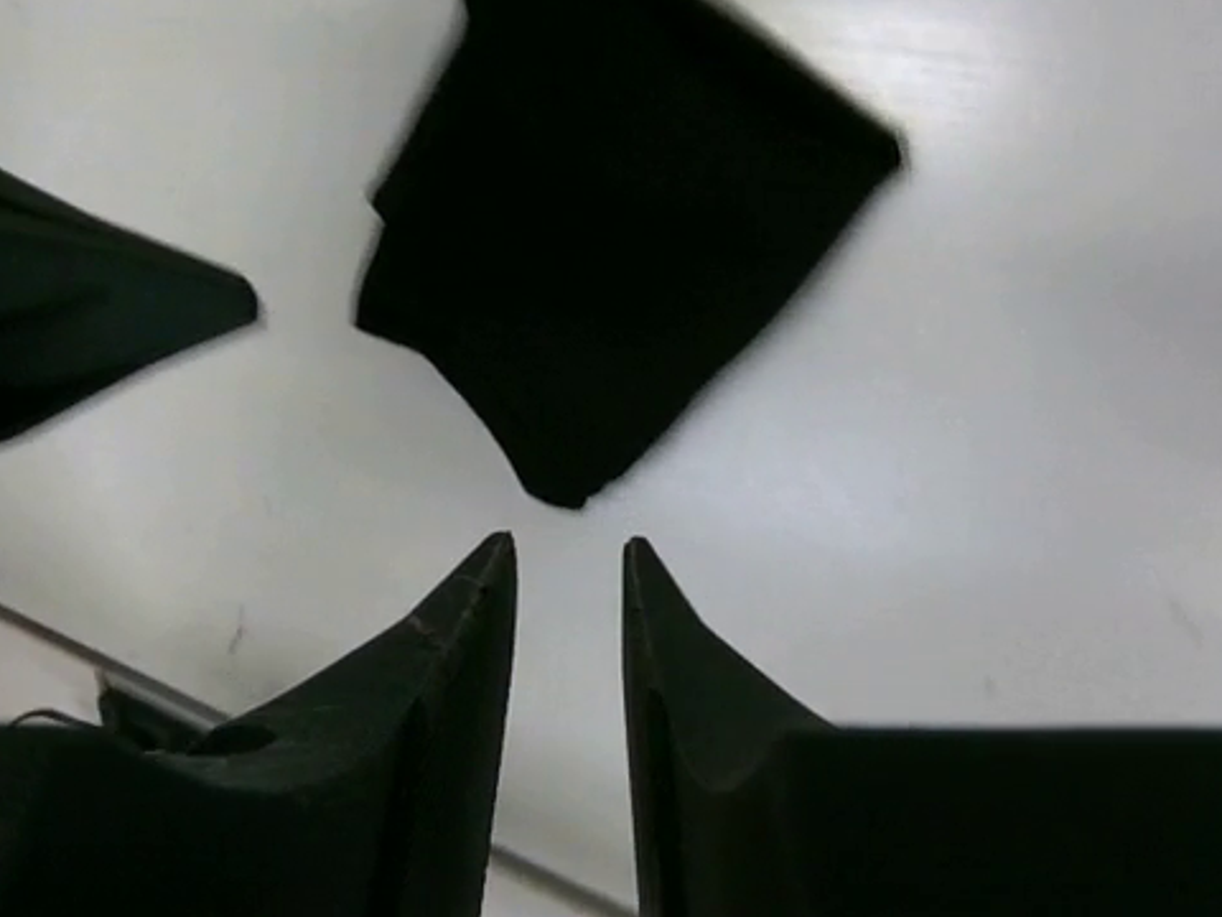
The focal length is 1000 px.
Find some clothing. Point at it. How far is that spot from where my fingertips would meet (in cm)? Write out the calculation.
Where the fingertips would meet: pixel (566, 557), depth ≈ 14.9 cm
Clothing: pixel (622, 194), depth ≈ 36.4 cm
Ahead = object depth − fingertip depth = 36.4 − 14.9 = 21.5 cm
Right of the fingertips ≈ 1.2 cm
Down from the fingertips ≈ -10.4 cm
Straight-line distance = √(ahead² + right² + down²) = √(21.5² + 1.2² + (-10.4)²) = 23.9 cm
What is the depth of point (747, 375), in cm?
37.7
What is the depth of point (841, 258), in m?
0.34
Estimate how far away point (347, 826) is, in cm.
6.6
